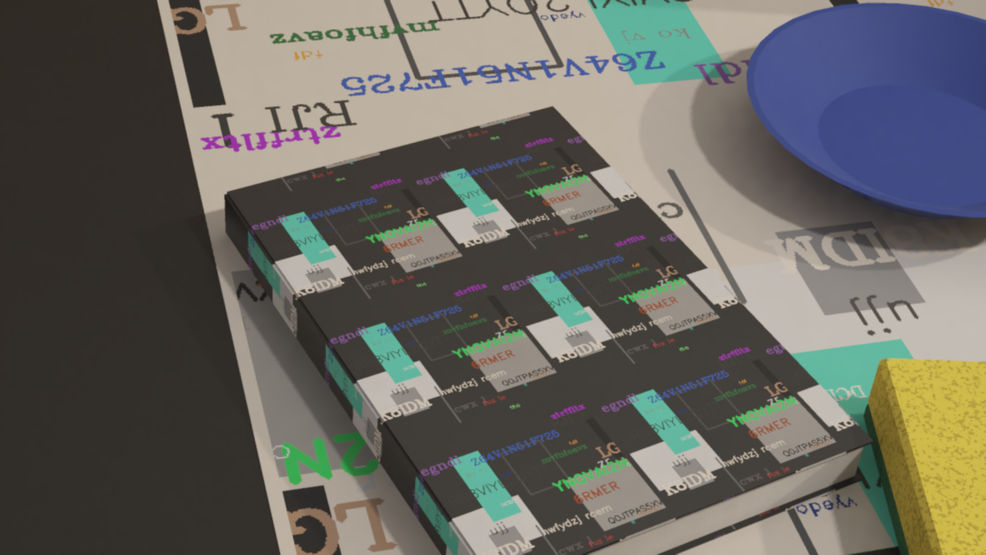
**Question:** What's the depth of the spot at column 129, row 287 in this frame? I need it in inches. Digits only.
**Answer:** 24.1

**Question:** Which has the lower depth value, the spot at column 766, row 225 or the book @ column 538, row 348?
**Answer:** book @ column 538, row 348

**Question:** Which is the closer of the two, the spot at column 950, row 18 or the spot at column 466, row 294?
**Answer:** spot at column 466, row 294

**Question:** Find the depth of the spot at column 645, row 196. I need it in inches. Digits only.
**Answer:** 26.5

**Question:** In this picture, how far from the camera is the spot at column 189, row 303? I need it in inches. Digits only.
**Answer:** 23.9

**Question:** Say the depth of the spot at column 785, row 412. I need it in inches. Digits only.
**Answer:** 22.1

